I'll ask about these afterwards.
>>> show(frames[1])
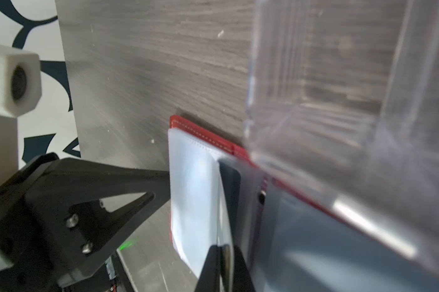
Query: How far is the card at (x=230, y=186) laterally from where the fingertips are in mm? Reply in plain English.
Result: Probably 2 millimetres right.
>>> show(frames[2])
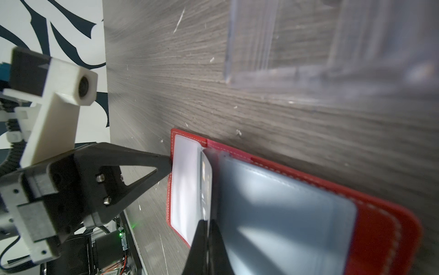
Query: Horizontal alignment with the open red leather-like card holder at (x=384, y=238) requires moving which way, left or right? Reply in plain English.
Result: Right!
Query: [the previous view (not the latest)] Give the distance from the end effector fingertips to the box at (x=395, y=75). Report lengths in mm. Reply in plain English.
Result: My estimate: 88 millimetres.
